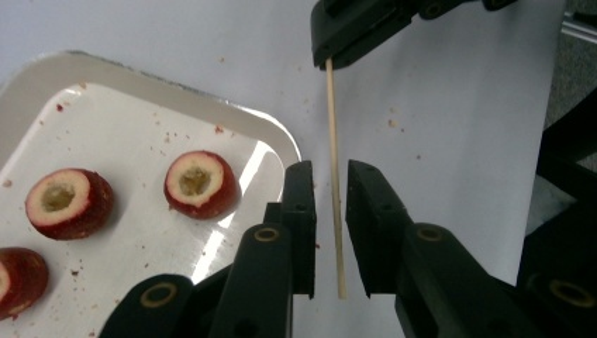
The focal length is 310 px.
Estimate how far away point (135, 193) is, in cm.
14.9
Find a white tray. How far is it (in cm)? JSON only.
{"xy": [93, 116], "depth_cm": 15.9}
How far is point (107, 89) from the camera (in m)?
0.16
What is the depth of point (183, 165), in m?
0.13
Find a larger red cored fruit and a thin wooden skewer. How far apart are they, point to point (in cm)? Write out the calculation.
Larger red cored fruit: at (23, 269), depth ≈ 12.4 cm
Thin wooden skewer: at (328, 61), depth ≈ 12.6 cm
Offset in the image plane ≈ 15.2 cm
Depth offset = 12.6 - 12.4 = 0.2 cm
Distance = √(offset in the image plane² + depth offset²) = √(15.2² + 0.2²) = 15.2 cm
